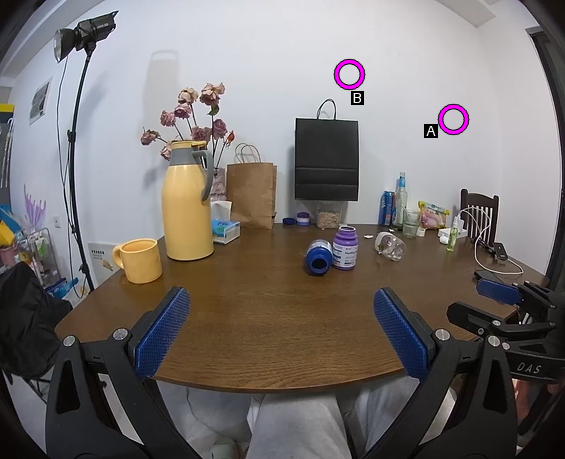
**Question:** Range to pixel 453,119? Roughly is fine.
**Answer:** 33 inches

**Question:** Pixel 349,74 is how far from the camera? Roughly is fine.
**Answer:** 32 inches

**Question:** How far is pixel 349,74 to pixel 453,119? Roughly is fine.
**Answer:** 27 inches

